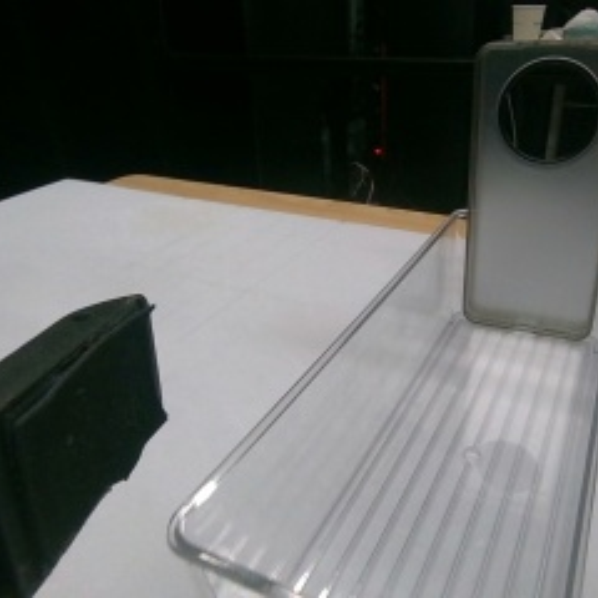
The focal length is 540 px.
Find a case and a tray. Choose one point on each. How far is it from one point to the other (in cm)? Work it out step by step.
Case: at (541, 250), depth ≈ 32.2 cm
Tray: at (350, 337), depth ≈ 21.9 cm
Gap in the image plane ≈ 11.7 cm
Depth gap = 32.2 − 21.9 = 10.3 cm
Straight-line distance = √(gap in the image plane² + depth gap²) = √(11.7² + 10.3²) = 15.6 cm
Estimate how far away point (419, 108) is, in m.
1.918
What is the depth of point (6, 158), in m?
1.278
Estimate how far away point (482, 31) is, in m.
1.565
